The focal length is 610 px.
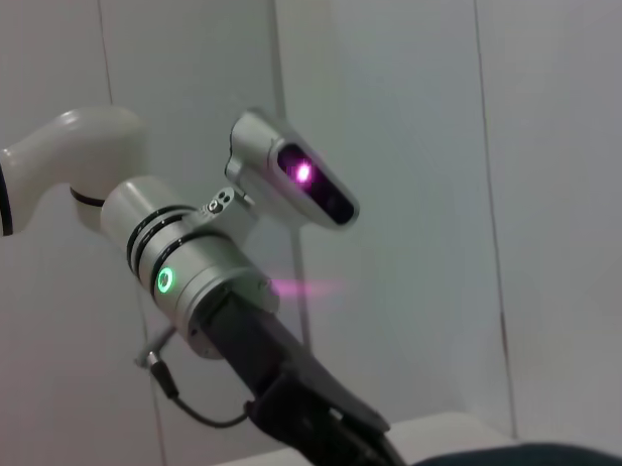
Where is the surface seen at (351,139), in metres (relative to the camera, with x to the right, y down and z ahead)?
(0.063, -0.145, 0.945)

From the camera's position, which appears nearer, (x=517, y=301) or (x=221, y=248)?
(x=221, y=248)

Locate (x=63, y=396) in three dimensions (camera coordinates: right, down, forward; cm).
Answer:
(-56.8, 37.6, 142.0)

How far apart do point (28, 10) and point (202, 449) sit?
108.0 centimetres

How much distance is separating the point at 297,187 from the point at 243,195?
37 millimetres

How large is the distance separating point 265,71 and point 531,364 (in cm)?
104.0

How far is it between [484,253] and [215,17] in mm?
1017

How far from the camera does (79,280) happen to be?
1418mm

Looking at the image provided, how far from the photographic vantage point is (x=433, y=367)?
80.3 cm

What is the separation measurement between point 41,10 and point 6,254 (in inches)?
21.56

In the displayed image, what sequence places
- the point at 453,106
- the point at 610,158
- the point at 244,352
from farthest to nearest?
the point at 453,106 → the point at 610,158 → the point at 244,352

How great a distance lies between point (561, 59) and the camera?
51.3 cm

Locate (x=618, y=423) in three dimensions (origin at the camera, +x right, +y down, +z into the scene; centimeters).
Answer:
(25.7, 15.9, 51.3)

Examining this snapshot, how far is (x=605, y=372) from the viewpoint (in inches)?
20.34

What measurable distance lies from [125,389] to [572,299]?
116.4 centimetres

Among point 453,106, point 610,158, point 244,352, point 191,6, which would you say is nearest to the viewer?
point 244,352

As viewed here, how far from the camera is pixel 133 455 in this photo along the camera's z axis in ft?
4.774

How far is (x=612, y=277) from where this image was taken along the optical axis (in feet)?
1.614

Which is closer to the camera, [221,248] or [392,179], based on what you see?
[221,248]

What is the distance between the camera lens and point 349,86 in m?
0.933

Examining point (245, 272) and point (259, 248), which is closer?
point (245, 272)

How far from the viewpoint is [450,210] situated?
71.2 centimetres

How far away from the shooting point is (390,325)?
35.52 inches
